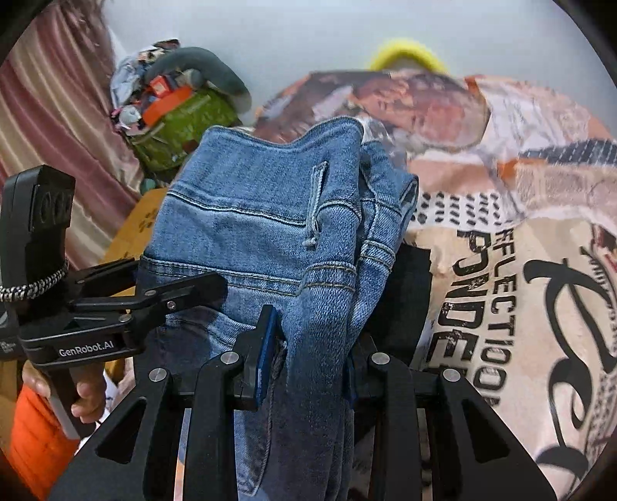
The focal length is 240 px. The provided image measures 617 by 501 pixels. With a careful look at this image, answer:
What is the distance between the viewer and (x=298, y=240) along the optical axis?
0.13 metres

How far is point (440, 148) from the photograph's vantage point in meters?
0.23

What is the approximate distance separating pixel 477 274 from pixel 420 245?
2.91 inches

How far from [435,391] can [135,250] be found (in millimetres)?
584

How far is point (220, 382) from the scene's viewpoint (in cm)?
6.3

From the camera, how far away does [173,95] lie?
0.87 m

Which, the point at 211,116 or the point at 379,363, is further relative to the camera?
the point at 211,116

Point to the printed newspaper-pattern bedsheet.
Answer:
(513,308)

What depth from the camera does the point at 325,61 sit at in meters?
0.82

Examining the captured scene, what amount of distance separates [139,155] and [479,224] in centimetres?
174.0

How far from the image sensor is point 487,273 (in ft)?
0.53

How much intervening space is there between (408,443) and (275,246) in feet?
0.38

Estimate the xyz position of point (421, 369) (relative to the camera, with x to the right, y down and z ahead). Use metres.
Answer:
(0.089, 0.084, 0.146)

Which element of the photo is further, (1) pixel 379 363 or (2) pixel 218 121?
(2) pixel 218 121

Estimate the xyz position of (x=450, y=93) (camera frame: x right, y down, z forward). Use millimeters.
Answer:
(215, -233, 231)

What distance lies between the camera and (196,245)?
0.497 ft

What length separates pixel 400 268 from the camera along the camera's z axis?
21.6cm
